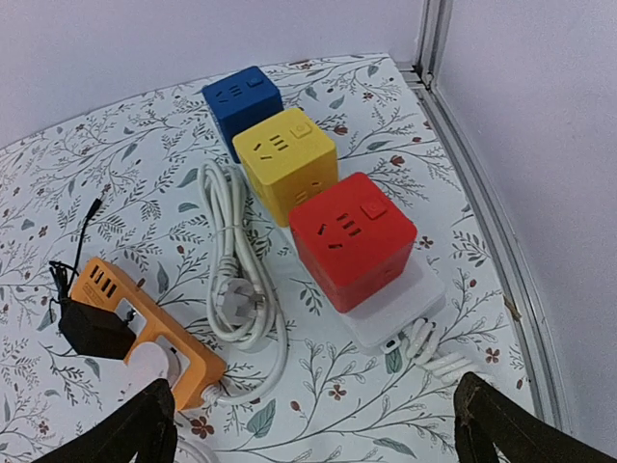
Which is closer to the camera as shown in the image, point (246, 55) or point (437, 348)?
point (437, 348)

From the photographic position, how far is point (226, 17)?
1.200 feet

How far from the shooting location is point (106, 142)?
0.390 metres

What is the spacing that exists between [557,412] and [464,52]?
0.429 meters

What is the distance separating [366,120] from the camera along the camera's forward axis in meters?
0.363

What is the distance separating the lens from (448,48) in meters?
0.394

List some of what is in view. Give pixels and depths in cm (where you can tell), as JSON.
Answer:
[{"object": "red socket cube", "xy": [352, 238], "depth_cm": 18.7}, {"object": "white plug", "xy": [233, 305], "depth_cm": 23.4}, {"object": "coiled white cable", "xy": [220, 227]}, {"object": "adapter", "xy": [92, 331], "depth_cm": 18.0}, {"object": "strip", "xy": [146, 323], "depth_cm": 22.3}]

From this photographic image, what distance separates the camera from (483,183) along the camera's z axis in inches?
13.80

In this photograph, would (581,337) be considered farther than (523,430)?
Yes

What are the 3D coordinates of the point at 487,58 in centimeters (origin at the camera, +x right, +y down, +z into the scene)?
(20.7, -19.9, 31.0)

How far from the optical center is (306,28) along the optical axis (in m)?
0.397

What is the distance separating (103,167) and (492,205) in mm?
479

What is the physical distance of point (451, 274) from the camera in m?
0.263

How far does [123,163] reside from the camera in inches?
14.29

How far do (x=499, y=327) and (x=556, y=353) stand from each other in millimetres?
91

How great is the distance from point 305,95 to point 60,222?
0.350 meters

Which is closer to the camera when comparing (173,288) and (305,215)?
(305,215)

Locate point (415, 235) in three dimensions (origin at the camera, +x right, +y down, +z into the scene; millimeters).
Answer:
(61, 4, 185)
